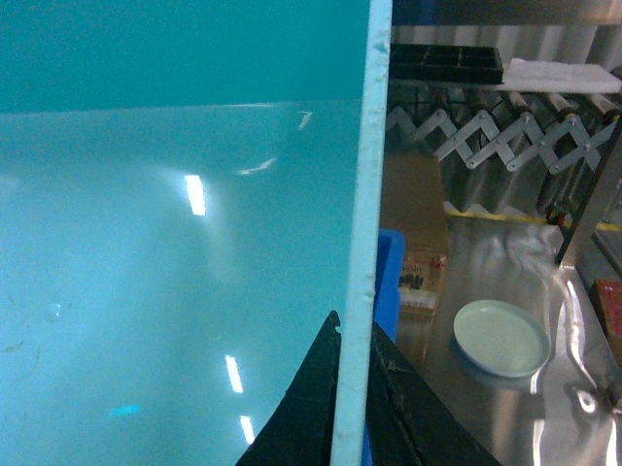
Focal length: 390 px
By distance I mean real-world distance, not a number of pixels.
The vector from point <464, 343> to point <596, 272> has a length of 22.8 in.
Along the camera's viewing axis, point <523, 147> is 43.6 in out.
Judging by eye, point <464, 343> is 31.7 in from the camera.
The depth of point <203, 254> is 6.7 in.
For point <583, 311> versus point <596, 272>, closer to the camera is point <583, 311>.
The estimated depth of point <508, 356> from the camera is 30.6 in.
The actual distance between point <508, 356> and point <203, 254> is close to 30.6 in.
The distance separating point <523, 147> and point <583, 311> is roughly 19.2 in.
